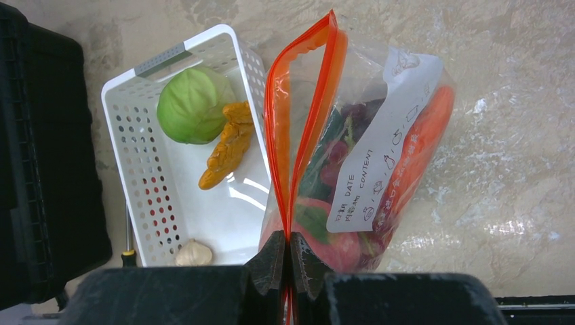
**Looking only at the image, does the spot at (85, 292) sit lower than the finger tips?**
Yes.

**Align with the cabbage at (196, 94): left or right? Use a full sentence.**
In the photo, the cabbage at (196, 94) is found to the left of the gripper.

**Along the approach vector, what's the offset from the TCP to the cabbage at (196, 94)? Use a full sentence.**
In the pointing direction, the distance still to close between the jaws and the cabbage at (196, 94) is 21.5 centimeters.

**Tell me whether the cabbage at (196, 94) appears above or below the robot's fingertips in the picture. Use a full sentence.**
In the picture, the cabbage at (196, 94) is above the robot's fingertips.

